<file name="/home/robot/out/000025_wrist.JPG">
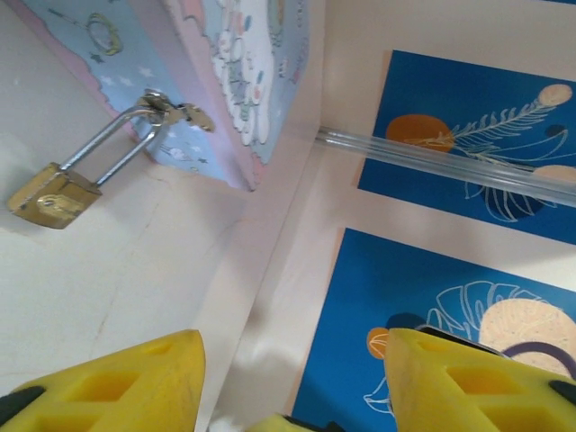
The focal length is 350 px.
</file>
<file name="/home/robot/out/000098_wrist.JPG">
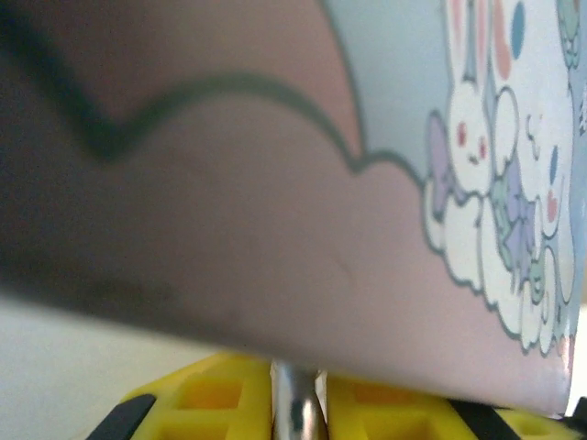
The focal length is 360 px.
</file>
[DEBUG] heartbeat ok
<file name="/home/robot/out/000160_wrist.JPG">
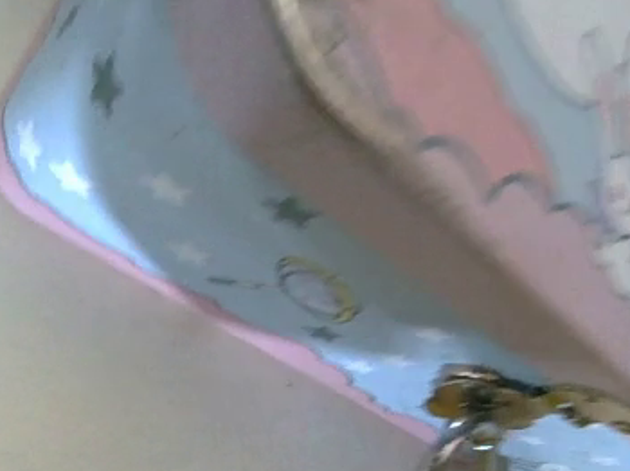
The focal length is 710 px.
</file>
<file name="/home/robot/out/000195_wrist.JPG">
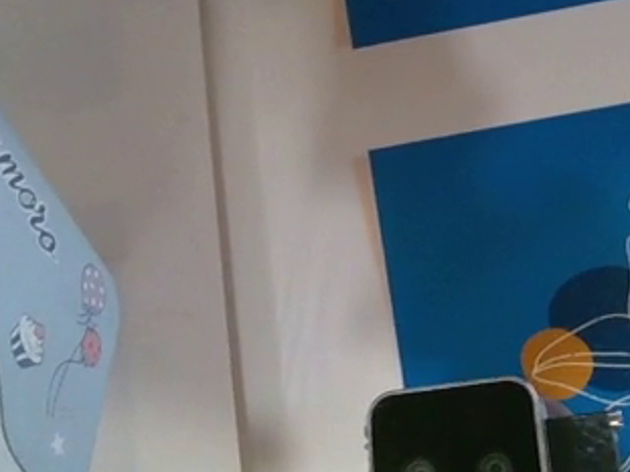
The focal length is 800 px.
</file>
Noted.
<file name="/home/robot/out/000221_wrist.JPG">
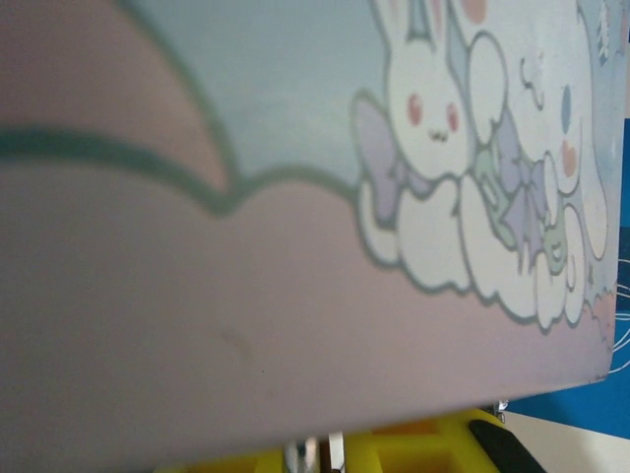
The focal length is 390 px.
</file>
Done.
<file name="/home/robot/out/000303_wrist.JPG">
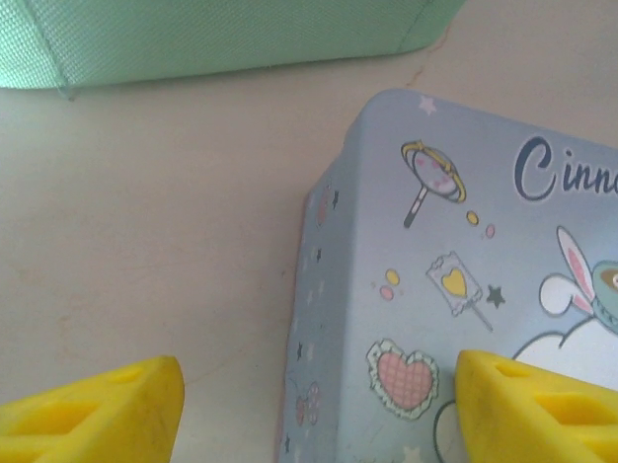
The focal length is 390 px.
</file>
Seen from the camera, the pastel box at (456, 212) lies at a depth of 4 inches.
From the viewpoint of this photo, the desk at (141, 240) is 6 inches away.
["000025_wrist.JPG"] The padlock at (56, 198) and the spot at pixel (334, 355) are 25 inches apart.
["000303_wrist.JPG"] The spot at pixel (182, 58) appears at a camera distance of 6 inches.
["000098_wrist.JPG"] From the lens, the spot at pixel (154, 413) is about 2 inches away.
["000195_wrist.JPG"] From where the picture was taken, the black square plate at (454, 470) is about 7 inches away.
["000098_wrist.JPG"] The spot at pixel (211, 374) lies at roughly 3 inches from the camera.
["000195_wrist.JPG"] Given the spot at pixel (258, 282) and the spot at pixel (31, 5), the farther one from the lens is the spot at pixel (258, 282).
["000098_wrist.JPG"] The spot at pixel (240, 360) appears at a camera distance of 3 inches.
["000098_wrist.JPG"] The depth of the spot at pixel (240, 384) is 3 inches.
